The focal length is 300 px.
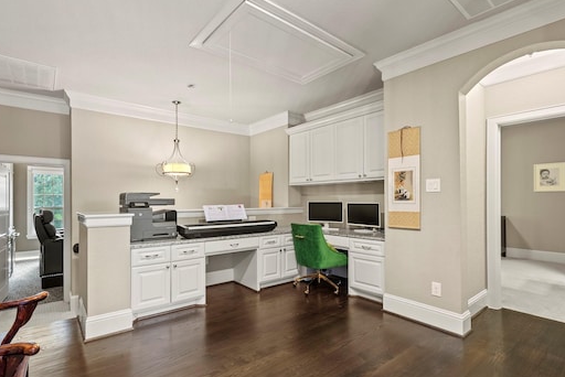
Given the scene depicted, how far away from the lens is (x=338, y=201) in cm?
471

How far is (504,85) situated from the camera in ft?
11.1

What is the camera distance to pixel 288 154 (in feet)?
16.4

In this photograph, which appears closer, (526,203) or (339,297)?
(339,297)

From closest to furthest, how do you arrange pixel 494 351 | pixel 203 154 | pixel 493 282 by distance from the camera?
1. pixel 494 351
2. pixel 493 282
3. pixel 203 154

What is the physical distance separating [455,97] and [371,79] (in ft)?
3.81

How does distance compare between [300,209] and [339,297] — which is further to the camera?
[300,209]

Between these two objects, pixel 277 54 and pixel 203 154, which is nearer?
pixel 277 54

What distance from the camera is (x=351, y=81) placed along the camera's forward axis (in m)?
3.77

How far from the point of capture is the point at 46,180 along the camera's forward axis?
734 centimetres

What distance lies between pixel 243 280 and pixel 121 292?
70.7 inches

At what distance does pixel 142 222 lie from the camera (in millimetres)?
3118

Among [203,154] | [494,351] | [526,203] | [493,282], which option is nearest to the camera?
[494,351]

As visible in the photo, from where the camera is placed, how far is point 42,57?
2.84 meters

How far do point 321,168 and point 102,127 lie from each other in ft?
10.4

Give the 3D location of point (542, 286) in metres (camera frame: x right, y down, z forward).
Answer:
(3.58, 1.36, 4.33)

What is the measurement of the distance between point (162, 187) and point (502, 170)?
6827 mm

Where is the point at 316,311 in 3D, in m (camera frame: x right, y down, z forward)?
(0.36, 1.37, 3.31)

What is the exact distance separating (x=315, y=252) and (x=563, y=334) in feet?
7.82

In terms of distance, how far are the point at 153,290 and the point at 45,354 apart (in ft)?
3.22

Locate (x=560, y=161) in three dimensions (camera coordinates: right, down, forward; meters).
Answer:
(5.08, -0.49, 5.82)

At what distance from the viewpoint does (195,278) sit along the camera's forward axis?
335cm

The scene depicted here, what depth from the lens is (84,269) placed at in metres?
2.86
